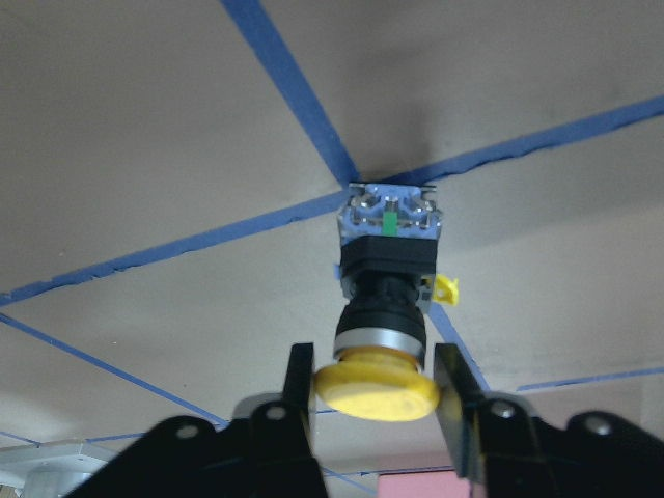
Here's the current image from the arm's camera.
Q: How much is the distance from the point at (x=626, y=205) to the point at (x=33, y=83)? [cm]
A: Close to 23.3 cm.
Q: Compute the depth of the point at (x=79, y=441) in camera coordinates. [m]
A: I'd say 0.544 m.
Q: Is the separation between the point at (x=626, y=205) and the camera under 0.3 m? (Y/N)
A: Y
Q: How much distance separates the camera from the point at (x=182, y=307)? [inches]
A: 11.4 in.
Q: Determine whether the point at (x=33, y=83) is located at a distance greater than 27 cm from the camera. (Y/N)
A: N
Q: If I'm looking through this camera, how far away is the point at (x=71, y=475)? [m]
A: I'd estimate 0.588 m.
